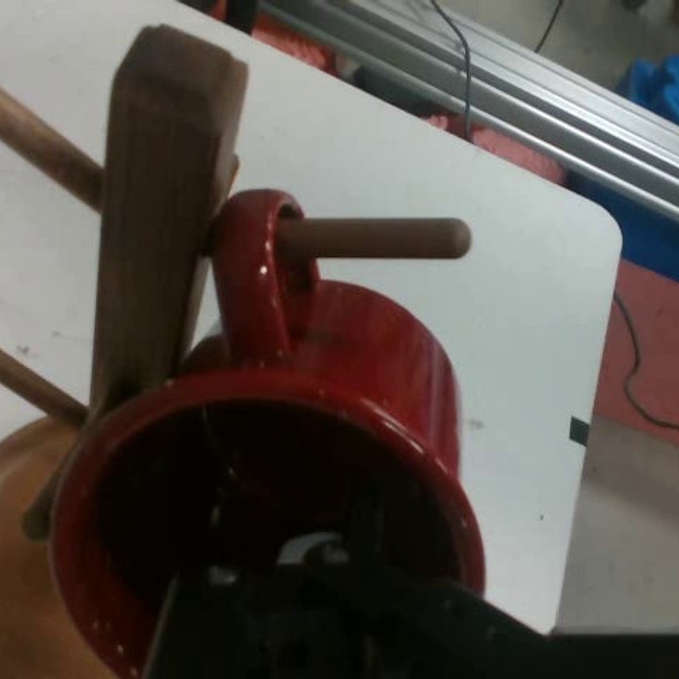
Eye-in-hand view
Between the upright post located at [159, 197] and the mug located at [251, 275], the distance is 2.6 cm.
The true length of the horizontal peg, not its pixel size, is 4.6 cm.
